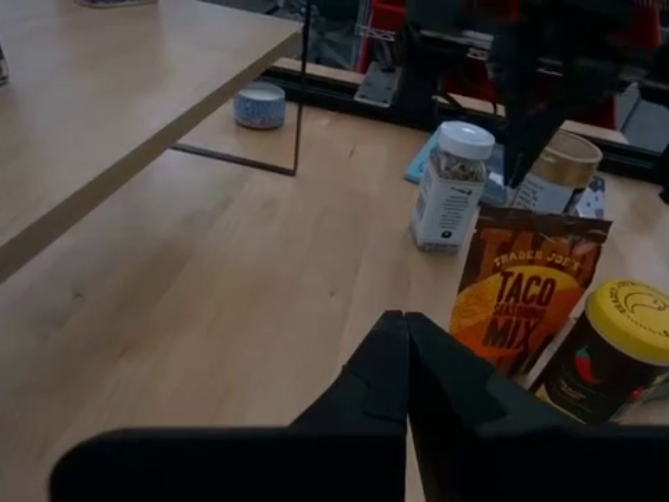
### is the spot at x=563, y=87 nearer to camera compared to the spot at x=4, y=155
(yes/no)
No

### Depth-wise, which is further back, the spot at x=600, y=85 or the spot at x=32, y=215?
The spot at x=600, y=85

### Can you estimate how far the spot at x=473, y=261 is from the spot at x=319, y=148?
Approximately 0.323 metres

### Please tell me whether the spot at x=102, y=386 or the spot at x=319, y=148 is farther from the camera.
The spot at x=319, y=148

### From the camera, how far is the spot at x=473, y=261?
Approximately 0.251 metres

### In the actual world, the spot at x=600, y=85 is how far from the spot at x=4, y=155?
Approximately 0.291 metres

